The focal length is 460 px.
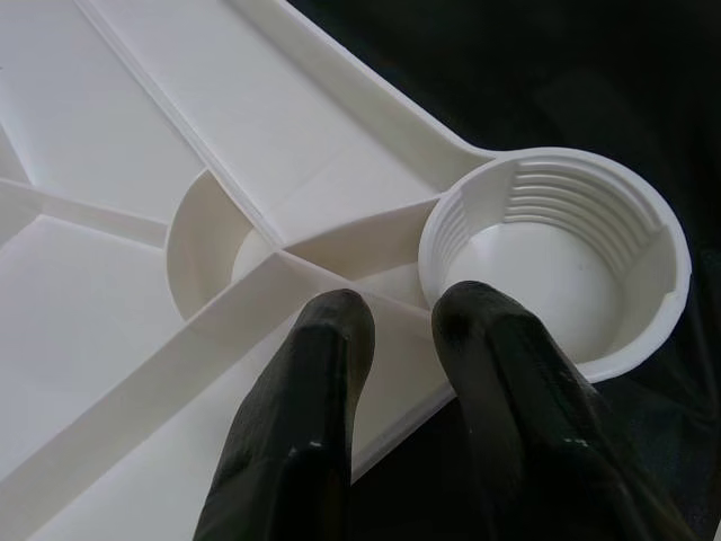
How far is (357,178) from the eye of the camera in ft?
0.545

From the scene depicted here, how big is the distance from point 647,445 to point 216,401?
0.119 meters

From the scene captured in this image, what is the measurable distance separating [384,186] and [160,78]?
12.2 centimetres

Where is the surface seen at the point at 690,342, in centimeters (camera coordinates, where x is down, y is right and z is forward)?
(1.8, 8.1, 11.4)

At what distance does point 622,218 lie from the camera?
128 mm

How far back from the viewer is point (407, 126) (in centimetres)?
16.5

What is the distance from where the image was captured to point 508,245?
0.461ft

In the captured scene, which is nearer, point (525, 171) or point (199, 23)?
point (525, 171)

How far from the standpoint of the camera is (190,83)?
19.3cm

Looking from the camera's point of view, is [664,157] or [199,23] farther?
[199,23]

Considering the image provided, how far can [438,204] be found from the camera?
0.442 ft

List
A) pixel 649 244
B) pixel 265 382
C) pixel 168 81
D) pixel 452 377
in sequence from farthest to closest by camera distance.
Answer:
pixel 168 81 → pixel 649 244 → pixel 452 377 → pixel 265 382

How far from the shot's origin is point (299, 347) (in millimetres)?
72

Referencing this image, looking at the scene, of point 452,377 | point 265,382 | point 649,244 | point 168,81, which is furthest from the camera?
point 168,81

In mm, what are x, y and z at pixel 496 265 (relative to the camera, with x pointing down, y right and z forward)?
(-1, 40, 138)

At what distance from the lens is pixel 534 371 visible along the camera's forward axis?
2.54 inches

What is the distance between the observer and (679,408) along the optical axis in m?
0.111

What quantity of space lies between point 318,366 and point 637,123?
0.435 ft

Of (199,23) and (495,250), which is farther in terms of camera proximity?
(199,23)

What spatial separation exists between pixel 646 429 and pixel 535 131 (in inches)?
3.55

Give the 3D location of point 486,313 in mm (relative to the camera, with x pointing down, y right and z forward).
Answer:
(8, 21, 81)

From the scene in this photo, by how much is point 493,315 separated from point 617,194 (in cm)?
7.6

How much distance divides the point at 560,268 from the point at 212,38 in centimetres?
17.2
